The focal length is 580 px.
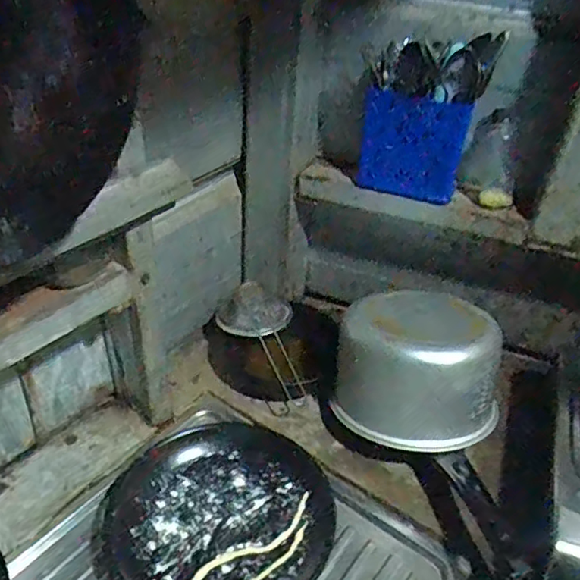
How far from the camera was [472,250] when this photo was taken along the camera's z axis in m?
0.848

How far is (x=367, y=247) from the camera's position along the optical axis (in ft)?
3.013

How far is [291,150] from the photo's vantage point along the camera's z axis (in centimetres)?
81.8

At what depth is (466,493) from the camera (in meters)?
0.687

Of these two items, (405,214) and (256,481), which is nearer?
(256,481)

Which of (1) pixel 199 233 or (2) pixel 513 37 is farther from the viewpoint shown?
(1) pixel 199 233

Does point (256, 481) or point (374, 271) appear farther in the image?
point (374, 271)

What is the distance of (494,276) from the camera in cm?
87.2

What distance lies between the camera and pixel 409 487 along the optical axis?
29.39 inches

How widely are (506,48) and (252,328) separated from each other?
1.641 ft

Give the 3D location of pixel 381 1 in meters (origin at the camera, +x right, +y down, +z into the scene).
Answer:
(0.110, -0.346, 0.703)

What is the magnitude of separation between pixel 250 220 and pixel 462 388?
1.327 feet

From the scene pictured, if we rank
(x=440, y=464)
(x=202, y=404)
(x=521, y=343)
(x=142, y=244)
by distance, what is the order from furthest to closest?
1. (x=521, y=343)
2. (x=202, y=404)
3. (x=440, y=464)
4. (x=142, y=244)

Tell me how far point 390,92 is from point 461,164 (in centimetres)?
13.9

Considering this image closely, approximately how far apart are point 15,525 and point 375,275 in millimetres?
603

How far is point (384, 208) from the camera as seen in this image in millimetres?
860

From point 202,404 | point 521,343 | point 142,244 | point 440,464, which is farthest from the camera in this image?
point 521,343

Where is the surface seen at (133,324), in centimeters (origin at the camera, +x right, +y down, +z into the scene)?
(-18.6, 4.1, 69.8)

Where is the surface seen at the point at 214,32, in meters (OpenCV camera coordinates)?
(-0.095, -0.327, 0.754)

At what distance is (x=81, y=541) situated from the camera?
669mm

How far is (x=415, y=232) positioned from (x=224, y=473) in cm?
43.4

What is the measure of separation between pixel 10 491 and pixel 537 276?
2.463 feet

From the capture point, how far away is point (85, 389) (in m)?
0.778
